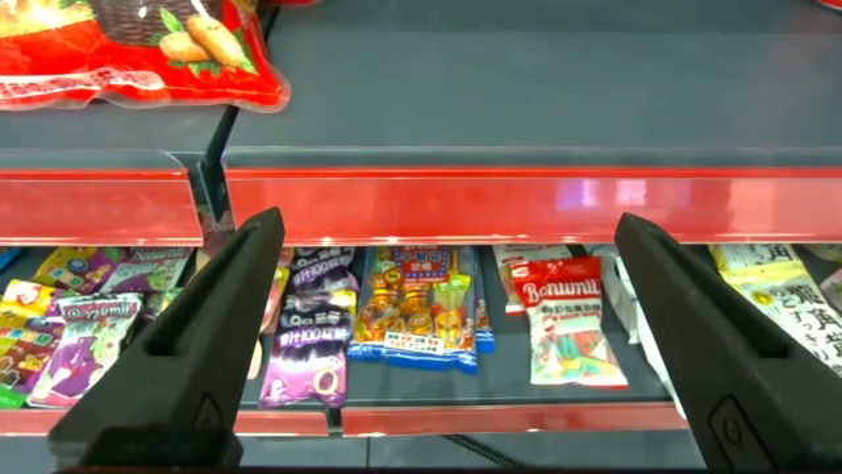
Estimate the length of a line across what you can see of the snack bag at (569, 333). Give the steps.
Actual span ≈ 16.7 cm
Edge pixels: (557, 259), (578, 383)
Apparent span = √((578 - 557)² + (383 - 259)²) = 126 px
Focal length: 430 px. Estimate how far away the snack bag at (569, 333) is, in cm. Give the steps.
Depth = focal length × actual span / apparent span = 430 × 16.7 / 126 = 57.0 cm
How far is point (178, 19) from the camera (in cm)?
20.8
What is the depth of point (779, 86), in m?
0.243
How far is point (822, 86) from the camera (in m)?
0.244
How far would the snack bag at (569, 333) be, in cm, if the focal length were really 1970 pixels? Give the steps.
Depth = focal length × actual span / apparent span = 1970 × 16.7 / 126 = 261.1 cm
